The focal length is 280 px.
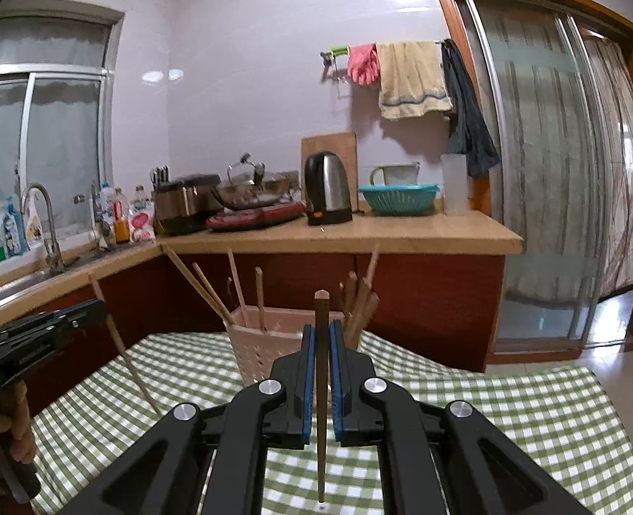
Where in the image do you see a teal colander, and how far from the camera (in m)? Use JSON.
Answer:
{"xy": [397, 198], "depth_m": 0.873}

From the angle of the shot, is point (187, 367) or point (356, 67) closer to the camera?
point (187, 367)

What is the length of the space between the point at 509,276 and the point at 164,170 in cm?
189.9

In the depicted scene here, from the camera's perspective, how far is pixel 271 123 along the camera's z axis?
1250 millimetres

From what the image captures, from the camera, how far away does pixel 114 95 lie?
106.5cm

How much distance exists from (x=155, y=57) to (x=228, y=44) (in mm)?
591

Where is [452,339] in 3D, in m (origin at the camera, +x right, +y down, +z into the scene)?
(0.356, 0.212, 0.639)

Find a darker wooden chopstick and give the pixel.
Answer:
(321, 392)

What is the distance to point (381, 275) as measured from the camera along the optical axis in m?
0.664

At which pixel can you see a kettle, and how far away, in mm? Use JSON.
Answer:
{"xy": [328, 194], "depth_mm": 828}

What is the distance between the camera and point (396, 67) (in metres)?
0.899

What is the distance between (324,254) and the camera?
70.4cm

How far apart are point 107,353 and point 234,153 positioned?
3.728 ft

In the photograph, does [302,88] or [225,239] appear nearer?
[225,239]

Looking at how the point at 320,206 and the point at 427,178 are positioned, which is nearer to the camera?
the point at 320,206

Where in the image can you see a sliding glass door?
(557,185)

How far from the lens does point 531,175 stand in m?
1.073

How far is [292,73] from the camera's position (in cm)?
114.1

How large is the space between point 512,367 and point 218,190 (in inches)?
69.89

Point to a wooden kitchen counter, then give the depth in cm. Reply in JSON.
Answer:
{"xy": [341, 239], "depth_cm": 66.1}

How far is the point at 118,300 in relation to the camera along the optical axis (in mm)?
749

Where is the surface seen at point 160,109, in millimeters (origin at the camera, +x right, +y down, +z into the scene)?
(-1027, -981, 1415)
